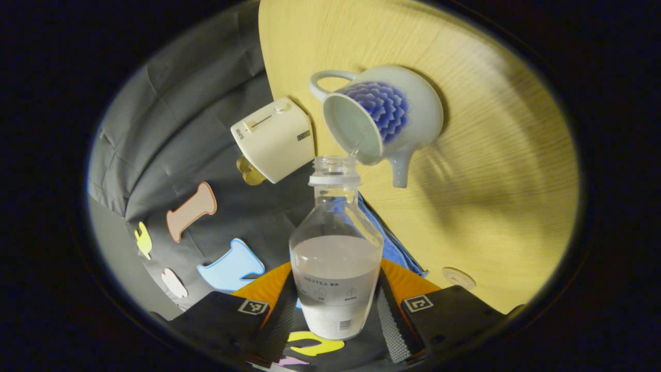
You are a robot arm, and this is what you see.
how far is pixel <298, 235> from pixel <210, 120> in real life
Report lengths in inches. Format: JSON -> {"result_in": 18.4}
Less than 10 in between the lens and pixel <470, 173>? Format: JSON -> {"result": true}
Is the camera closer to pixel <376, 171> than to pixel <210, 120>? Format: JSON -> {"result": true}
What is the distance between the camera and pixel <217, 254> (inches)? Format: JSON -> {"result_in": 17.7}
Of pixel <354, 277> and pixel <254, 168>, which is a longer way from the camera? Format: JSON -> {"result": "pixel <254, 168>"}
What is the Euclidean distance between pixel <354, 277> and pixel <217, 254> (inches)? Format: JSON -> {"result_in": 23.7}
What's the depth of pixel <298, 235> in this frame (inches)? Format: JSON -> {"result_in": 3.9}
